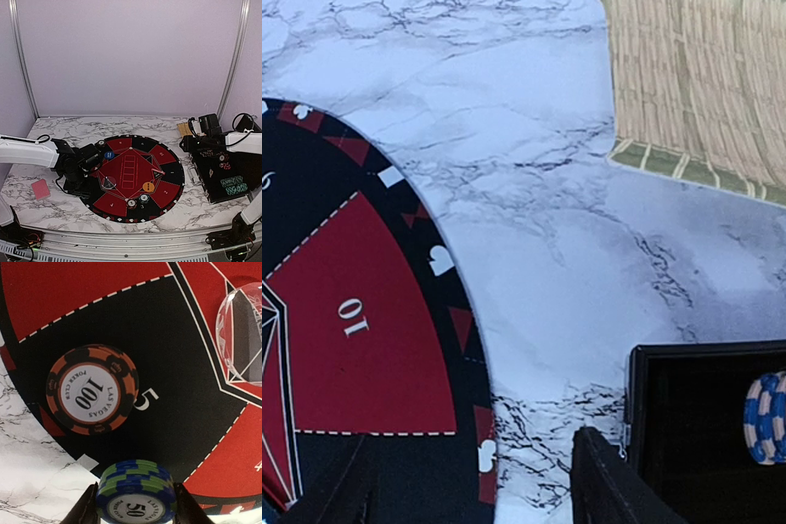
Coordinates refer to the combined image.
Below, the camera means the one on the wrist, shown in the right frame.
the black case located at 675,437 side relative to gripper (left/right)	right
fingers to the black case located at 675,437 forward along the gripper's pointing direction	28 millimetres
